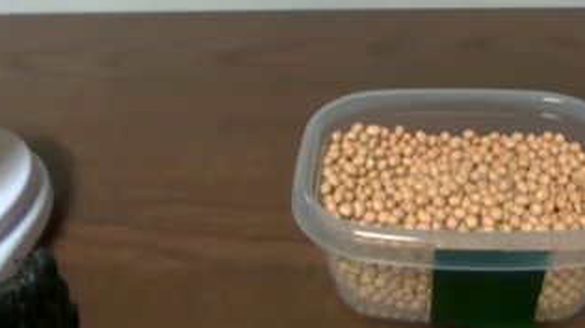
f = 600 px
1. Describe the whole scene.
A clear plastic tub filled with small, round, tan bean-like pieces sits at the right on a brown wooden surface. Part of a rounded white object shows at the left edge, with something black below it. The middle of the surface is bare.
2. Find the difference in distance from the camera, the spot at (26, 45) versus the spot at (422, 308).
~31.2 cm
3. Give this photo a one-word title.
Beans
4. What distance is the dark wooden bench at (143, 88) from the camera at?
~50.4 cm
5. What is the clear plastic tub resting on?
The tub is resting on a brown wooden surface.
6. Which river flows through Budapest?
The Danube
